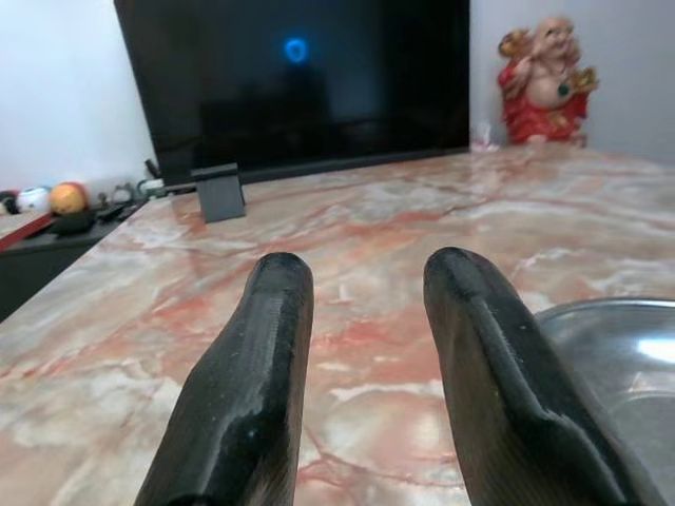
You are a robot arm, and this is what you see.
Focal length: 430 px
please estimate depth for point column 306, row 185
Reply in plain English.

Relative to the camera, point column 306, row 185 sits at a depth of 80.6cm.

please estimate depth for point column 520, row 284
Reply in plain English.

Relative to the camera, point column 520, row 284 sits at a depth of 36.6cm.

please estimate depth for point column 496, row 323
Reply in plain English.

Relative to the camera, point column 496, row 323 sits at a depth of 7.0cm.

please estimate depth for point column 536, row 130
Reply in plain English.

Relative to the camera, point column 536, row 130 sits at a depth of 108.7cm.

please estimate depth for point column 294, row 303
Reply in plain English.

Relative to the camera, point column 294, row 303 sits at a depth of 8.0cm.

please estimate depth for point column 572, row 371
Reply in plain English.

Relative to the camera, point column 572, row 371 sits at a depth of 6.3cm.

